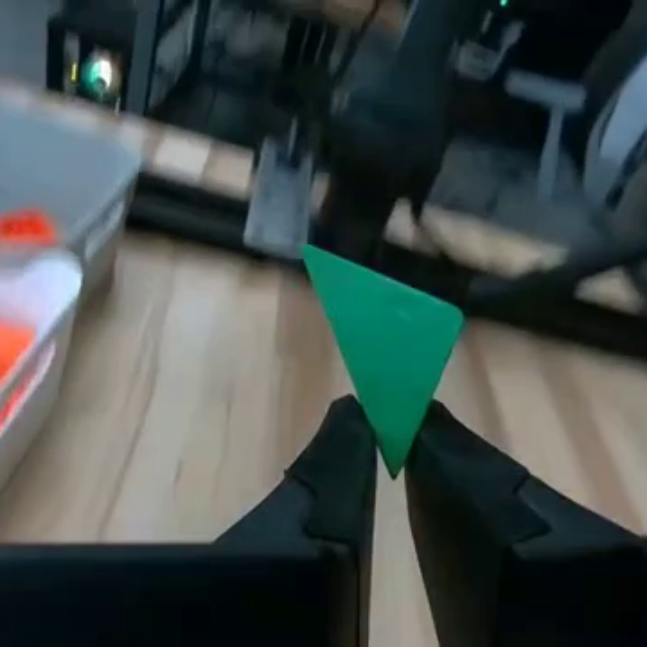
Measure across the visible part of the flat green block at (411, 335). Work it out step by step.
True size ≈ 2.0 cm
Edge pixels: (346, 362), (463, 315)
Size in pixels = √((463 − 346)² + (362 − 315)²) = 126 px
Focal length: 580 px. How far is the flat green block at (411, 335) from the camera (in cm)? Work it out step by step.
Depth = focal length × true size ÷ size in pixels = 580 × 2.0 ÷ 126 = 9.2 cm
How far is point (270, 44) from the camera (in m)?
2.797
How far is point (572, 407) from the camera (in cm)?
46.3
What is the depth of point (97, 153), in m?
0.383
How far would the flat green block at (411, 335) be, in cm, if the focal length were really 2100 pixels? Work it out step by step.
Depth = focal length × true size ÷ size in pixels = 2100 × 2.0 ÷ 126 = 33.3 cm
